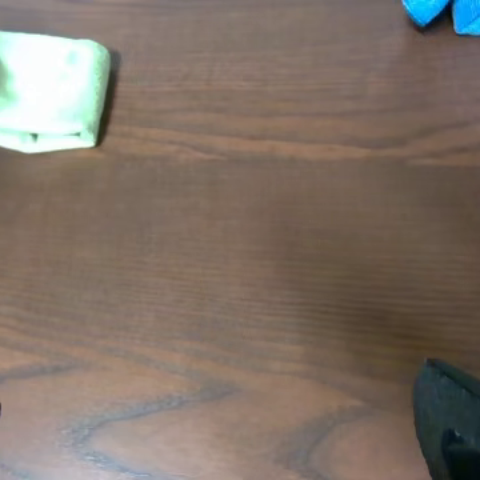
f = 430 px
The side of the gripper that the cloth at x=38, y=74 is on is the left.
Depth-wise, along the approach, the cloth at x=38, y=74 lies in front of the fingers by 13.6 inches.
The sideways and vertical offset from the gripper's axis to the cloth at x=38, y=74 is 5.8 inches left and 1.8 inches up.
